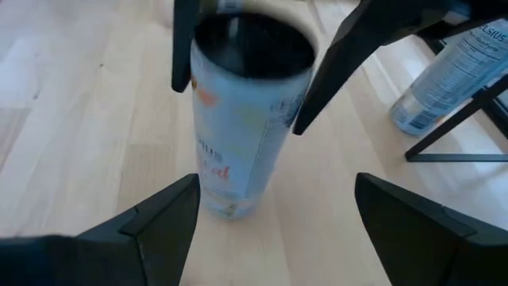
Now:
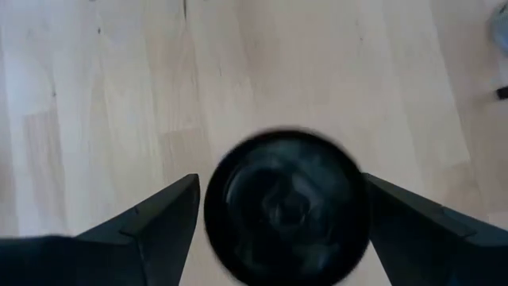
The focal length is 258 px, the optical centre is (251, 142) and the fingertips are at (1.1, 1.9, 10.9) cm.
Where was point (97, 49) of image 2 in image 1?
[93, 77]
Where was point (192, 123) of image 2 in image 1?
[163, 141]
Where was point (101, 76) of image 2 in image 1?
[89, 93]
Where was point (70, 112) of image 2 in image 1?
[45, 113]
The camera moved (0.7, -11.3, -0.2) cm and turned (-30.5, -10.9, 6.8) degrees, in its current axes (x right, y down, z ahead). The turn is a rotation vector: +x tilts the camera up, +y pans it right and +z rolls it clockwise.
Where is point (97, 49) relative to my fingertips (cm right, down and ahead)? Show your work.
Match in image 1: (93, 77)
Lens distortion: small
Corrected for the turn = (93, 77) rotated by (30.5, 10.9, -6.8) degrees = (102, -68)
Shift in y = -68 − 49 = -117 px
Pixels from centre = -68 − 142 = -210 px
Depth = (focal length × move down − pixels from centre × move ahead) / shift = (258 × (-11.3) − (-210) × (-0.2)) / (-117) = (-2915.4 − 42) / (-117) = -2957.4 / (-117) = 25.3 cm
Right of the camera ≈ -15.3 cm
Down from the camera ≈ -9.2 cm
From the fingertips = (right, down, depth) − fingertips = (-15.3, -9.2, 25.3) − (1.1, 1.9, 10.9) = (-16.4, -11.1, 14.4) cm
Between the fingers? no
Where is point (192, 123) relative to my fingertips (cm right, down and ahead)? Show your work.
Match in image 1: (163, 141)
Lens distortion: small
Corrected for the turn = (163, 141) rotated by (30.5, 10.9, -6.8) degrees = (199, 2)
Shift in y = 2 − 123 = -121 px
Pixels from centre = 2 − 142 = -140 px
Depth = (focal length × move down − pixels from centre × move ahead) / shift = (258 × (-11.3) − (-140) × (-0.2)) / (-121) = (-2915.4 − 28) / (-121) = -2943.4 / (-121) = 24.3 cm
Right of the camera = (x − centre x) × depth / focal length = (192 − 251) × 24.3 / 258 = -5.6 cm
Down from the camera = (y − centre y) × depth / focal length = (123 − 142) × 24.3 / 258 = -1.8 cm
From the fingertips = (right, down, depth) − fingertips = (-5.6, -1.8, 24.3) − (1.1, 1.9, 10.9) = (-6.7, -3.7, 13.4) cm
Between the fingers? no
